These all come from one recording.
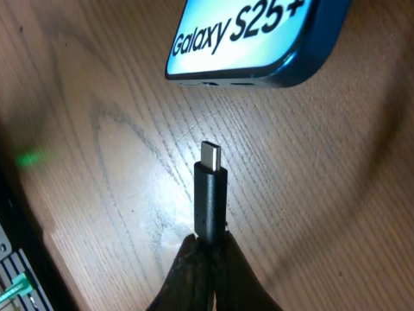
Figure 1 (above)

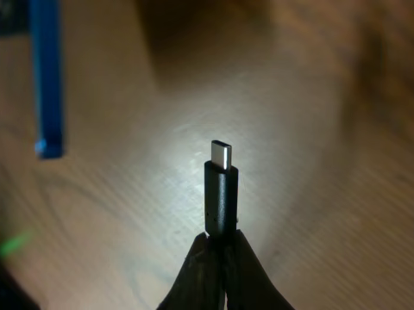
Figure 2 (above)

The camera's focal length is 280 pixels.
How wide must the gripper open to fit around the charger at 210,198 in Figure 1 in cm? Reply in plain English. Probably around 1 cm.
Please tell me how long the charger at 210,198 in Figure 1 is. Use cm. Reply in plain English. 3 cm end to end.
